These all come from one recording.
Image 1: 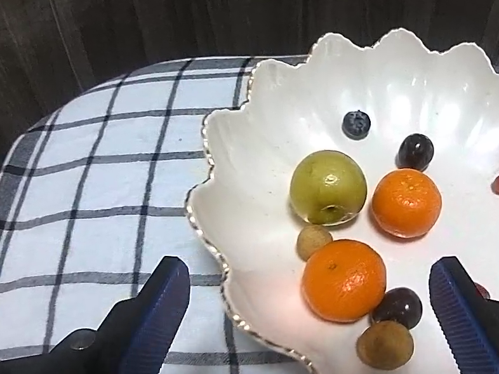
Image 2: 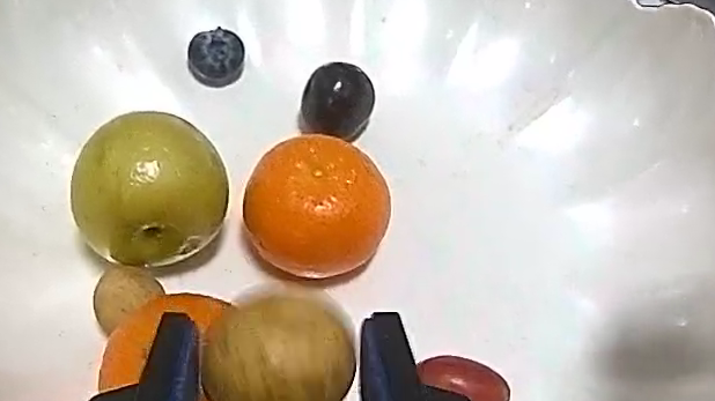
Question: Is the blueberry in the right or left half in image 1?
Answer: Right

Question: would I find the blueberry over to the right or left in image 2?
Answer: Left

